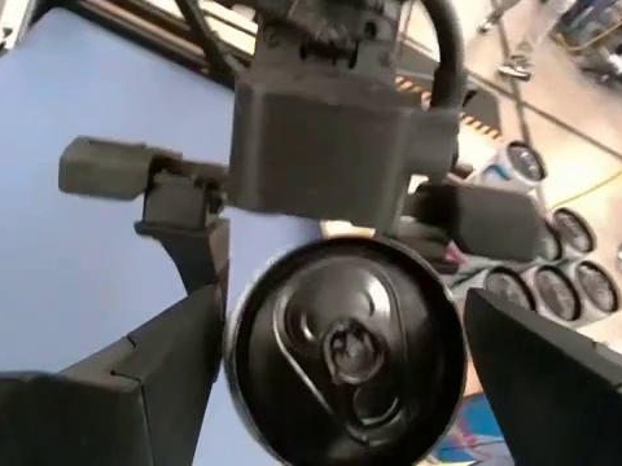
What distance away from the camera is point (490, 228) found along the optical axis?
15.9 centimetres

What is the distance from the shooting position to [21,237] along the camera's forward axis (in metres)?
0.385

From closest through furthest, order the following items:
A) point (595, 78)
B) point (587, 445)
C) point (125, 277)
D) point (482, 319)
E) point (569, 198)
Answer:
point (587, 445), point (482, 319), point (125, 277), point (569, 198), point (595, 78)

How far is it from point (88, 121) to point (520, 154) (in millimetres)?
487

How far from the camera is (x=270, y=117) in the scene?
0.121m

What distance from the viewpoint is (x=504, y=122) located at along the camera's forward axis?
8.880 feet

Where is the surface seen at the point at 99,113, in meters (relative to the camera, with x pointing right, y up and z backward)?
(-0.247, 0.140, -0.488)

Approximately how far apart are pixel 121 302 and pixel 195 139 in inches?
9.02

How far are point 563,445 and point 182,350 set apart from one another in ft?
0.226

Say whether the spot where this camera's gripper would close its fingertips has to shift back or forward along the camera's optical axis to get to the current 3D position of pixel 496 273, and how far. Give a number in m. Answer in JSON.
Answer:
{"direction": "forward", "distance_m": 0.232}

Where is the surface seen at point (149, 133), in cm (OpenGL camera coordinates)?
(-19.3, 11.9, -50.3)

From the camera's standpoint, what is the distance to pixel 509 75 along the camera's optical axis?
295.1 cm

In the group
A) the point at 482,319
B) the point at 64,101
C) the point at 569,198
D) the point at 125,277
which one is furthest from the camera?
the point at 569,198

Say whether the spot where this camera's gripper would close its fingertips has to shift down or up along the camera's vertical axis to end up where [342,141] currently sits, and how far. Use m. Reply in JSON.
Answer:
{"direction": "up", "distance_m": 0.046}

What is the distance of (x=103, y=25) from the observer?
55.6 cm

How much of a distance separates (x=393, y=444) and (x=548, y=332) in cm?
4.4

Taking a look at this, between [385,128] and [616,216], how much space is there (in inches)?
129.96

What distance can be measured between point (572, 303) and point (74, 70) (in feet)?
1.938

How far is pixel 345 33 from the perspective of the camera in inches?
5.38

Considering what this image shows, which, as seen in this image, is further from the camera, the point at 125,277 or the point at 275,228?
the point at 275,228

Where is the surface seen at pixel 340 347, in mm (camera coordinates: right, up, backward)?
(7, -26, -96)

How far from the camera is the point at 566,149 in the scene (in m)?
2.900

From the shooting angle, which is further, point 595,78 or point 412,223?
point 595,78

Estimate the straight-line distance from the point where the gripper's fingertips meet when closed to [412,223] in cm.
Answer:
7.6

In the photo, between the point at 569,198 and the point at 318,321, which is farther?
the point at 569,198

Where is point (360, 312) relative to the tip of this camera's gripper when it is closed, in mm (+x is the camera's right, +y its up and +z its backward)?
(1, 0, 9)

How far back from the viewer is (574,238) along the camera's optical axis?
0.407 meters
